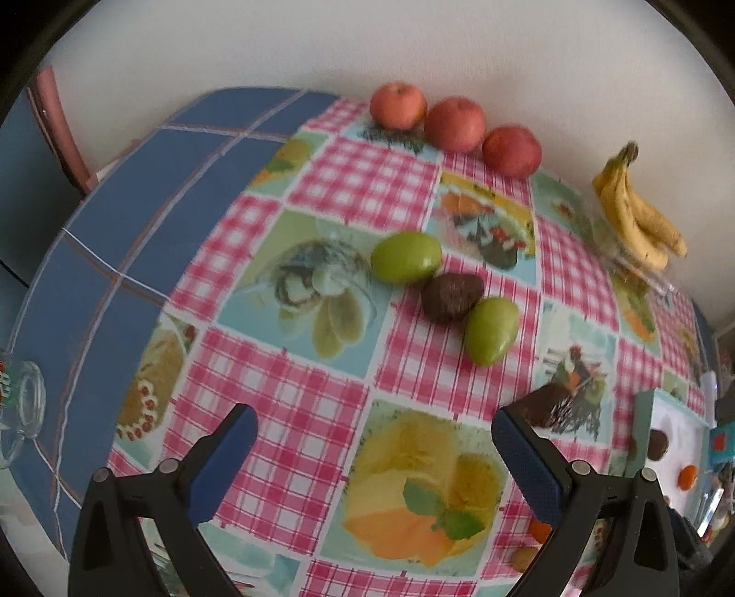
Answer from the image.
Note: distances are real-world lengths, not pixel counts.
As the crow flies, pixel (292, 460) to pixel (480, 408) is 13 cm.
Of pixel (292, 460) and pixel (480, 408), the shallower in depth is pixel (292, 460).
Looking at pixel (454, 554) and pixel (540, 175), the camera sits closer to pixel (454, 554).
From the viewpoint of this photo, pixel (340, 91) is 33 cm away.
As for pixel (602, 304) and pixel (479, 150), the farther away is pixel (479, 150).
